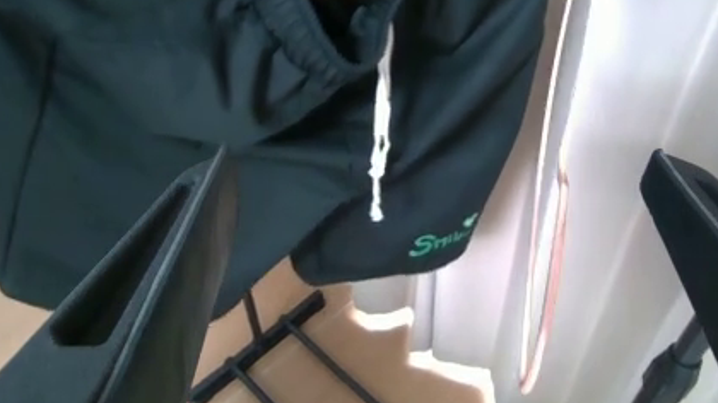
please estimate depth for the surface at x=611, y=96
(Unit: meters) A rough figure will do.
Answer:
0.65 m
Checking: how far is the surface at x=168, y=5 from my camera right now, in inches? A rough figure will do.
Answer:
17 in
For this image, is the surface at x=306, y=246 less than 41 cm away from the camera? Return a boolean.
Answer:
False
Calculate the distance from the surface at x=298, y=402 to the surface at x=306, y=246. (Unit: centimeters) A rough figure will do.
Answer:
82 cm
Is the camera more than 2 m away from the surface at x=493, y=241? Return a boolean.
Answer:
False
